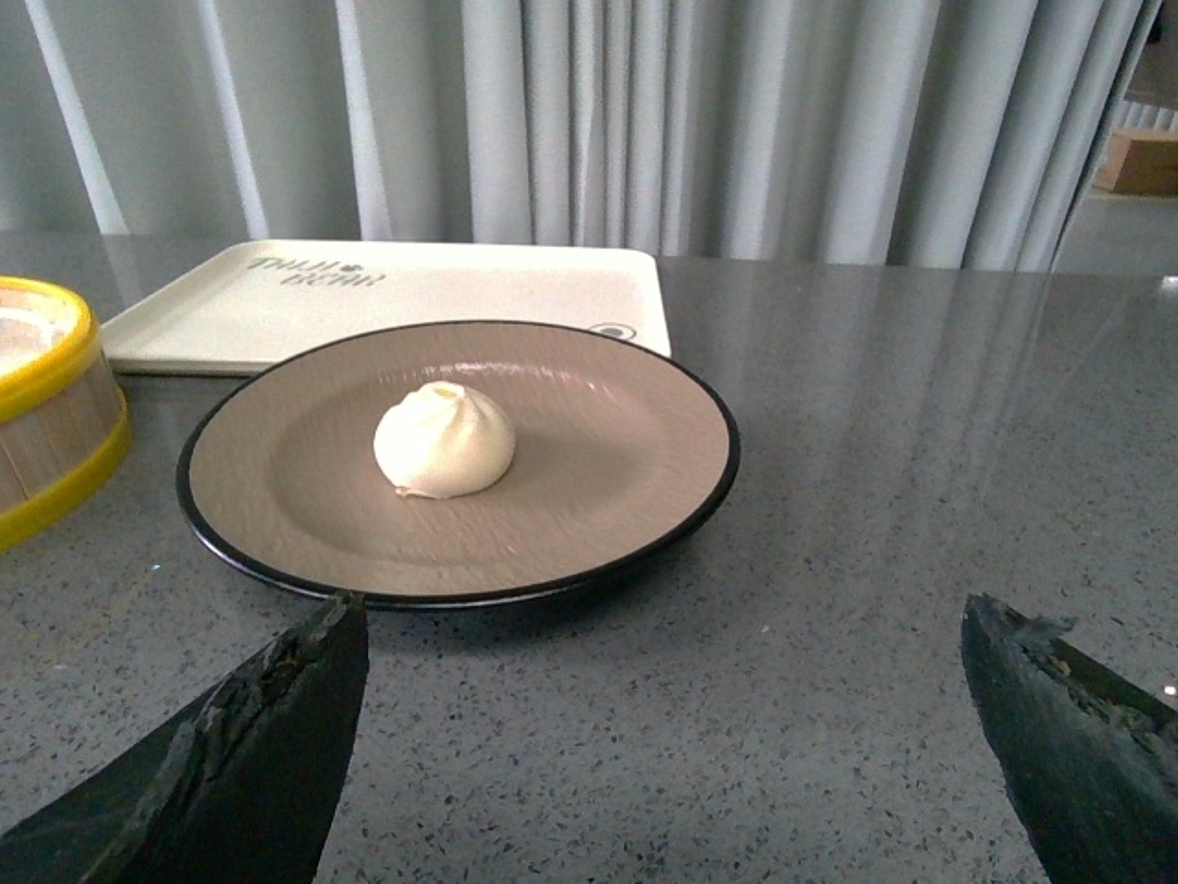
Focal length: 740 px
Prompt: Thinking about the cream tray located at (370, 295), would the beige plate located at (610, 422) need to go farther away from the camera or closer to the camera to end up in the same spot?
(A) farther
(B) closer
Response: A

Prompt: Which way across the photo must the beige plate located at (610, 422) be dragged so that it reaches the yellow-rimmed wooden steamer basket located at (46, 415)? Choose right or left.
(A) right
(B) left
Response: B

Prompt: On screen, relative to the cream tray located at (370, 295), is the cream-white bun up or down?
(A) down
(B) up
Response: A

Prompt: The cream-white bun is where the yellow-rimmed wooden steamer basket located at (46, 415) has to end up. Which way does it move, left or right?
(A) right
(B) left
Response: A

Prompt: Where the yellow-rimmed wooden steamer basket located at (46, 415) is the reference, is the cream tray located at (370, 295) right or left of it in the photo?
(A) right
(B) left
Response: A

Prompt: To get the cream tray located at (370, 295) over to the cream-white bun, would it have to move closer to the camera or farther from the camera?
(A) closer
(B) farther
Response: A

